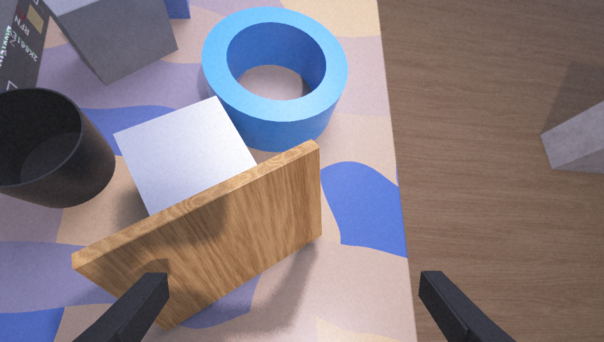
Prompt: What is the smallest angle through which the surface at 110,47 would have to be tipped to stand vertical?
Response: approximately 0 deg

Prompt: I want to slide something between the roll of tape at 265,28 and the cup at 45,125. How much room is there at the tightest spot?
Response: approximately 7.8 cm

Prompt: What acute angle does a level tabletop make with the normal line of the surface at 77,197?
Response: approximately 4 deg

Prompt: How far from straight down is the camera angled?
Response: approximately 24 deg

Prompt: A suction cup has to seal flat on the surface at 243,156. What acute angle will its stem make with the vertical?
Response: approximately 0 deg

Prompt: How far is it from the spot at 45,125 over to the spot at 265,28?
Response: approximately 17.7 cm

